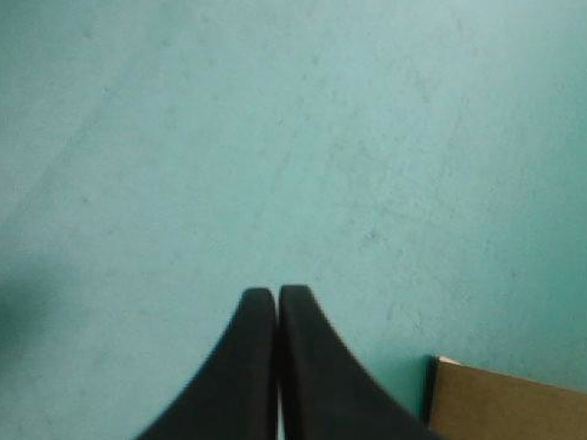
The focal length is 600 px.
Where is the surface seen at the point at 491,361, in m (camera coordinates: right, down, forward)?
(0.096, 0.068, 0.303)

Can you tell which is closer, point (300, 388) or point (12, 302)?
point (300, 388)

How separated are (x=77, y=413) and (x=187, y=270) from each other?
51mm

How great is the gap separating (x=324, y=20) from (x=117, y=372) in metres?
0.155

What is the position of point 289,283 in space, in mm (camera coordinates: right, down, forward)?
(-2, 23, 219)

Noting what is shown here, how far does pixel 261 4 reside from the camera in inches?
8.61

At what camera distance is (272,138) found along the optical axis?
21.8 cm

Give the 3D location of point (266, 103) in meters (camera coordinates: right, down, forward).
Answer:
(-0.010, -0.043, 0.217)

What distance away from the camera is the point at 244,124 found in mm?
210

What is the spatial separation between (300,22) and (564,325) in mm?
238

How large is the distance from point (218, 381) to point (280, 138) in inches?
5.77

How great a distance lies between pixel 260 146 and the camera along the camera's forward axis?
21.4cm

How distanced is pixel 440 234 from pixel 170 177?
0.471ft

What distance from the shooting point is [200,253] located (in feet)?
0.640

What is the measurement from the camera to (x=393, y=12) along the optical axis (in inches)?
10.68

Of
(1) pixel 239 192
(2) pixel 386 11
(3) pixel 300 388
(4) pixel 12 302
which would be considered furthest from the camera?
(2) pixel 386 11

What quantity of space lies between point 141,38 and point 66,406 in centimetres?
11.0

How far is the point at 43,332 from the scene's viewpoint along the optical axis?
16.1 centimetres

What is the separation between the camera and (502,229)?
318 mm

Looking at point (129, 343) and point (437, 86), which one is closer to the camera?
point (129, 343)

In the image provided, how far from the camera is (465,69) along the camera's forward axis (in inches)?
12.05

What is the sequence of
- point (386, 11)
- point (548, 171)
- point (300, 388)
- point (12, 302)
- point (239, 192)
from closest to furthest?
point (300, 388)
point (12, 302)
point (239, 192)
point (386, 11)
point (548, 171)

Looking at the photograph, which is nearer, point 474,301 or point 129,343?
point 129,343
